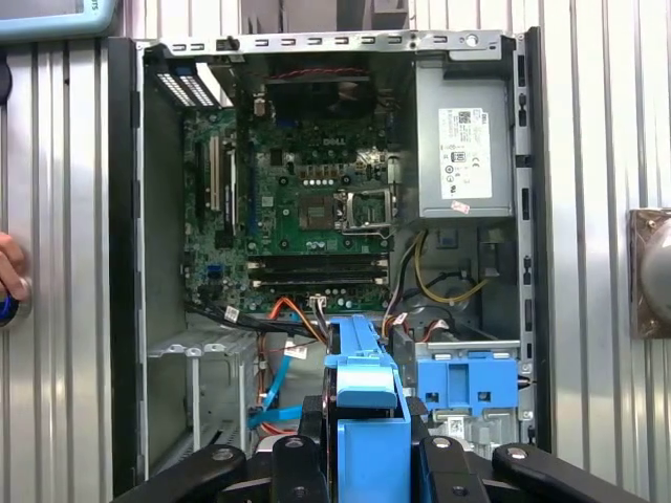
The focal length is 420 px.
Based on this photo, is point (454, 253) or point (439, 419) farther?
point (454, 253)

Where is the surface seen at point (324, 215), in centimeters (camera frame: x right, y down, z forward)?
(-1.0, -4.8, 49.1)

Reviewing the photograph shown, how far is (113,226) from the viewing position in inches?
13.31

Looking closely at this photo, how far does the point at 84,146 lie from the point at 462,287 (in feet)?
1.640

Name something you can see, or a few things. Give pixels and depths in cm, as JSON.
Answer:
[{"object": "disk", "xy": [362, 388], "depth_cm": 12.5}]

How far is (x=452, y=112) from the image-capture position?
353 mm

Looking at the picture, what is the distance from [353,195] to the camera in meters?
0.491

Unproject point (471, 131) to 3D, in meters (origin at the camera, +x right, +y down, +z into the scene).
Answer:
(0.118, -0.106, 0.352)

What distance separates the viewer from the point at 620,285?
0.509m

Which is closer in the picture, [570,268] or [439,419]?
[439,419]

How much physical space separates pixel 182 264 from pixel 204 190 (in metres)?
0.091

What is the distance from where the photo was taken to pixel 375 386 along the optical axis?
0.127 metres

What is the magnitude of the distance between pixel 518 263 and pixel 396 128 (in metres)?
0.219

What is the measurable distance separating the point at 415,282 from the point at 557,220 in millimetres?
196

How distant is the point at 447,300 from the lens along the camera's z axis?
0.444m

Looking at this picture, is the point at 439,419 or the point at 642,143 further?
the point at 642,143

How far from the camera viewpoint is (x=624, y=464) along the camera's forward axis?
508 mm

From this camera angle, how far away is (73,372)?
0.512 metres
